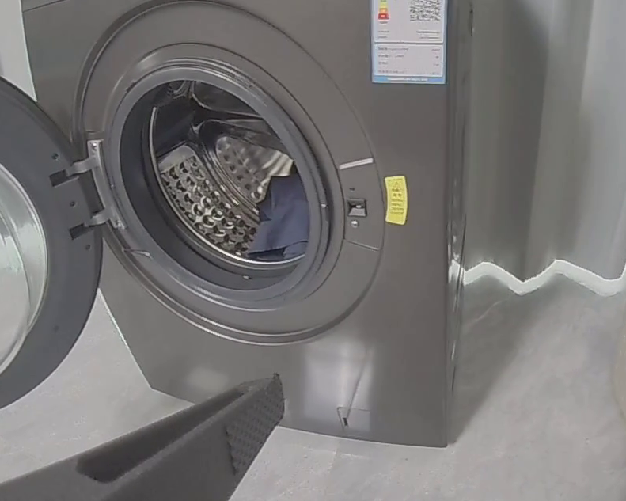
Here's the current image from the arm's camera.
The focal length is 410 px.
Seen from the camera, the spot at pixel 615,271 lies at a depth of 871 mm.
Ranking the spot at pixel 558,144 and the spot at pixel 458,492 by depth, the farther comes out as the spot at pixel 558,144.
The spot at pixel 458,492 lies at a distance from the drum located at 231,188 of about 687 mm.
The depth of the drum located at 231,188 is 859 mm.
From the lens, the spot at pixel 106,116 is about 530 mm away.
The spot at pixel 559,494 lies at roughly 537 mm from the camera.
